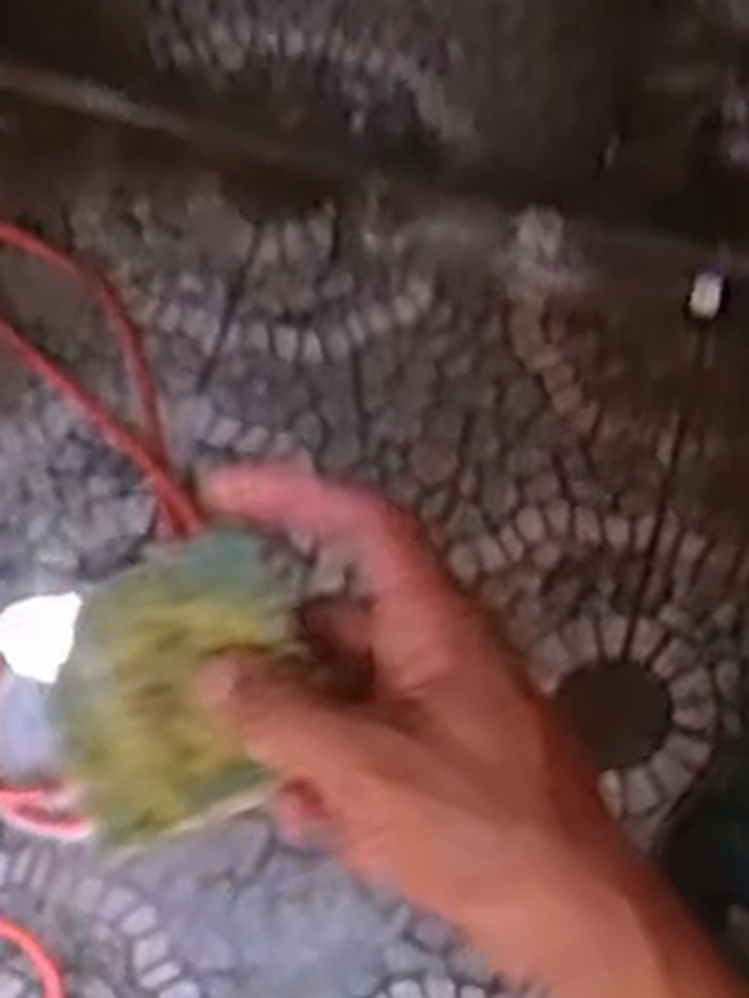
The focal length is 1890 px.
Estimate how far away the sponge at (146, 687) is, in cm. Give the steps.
Endpoints: (172, 541), (172, 835)
Real size ~ 8.4 cm
Size in pixels = 835 - 541 = 294 px
Depth = focal length * real size / size in pixels = 1890 * 8.4 / 294 = 54.0 cm
